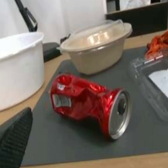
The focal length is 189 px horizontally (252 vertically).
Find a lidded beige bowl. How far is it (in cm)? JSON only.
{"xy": [97, 47], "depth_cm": 40.8}
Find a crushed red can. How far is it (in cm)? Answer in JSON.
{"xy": [89, 105], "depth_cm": 26.0}
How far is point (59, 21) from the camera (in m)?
0.803
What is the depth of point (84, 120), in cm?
30.4
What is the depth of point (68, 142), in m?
0.267
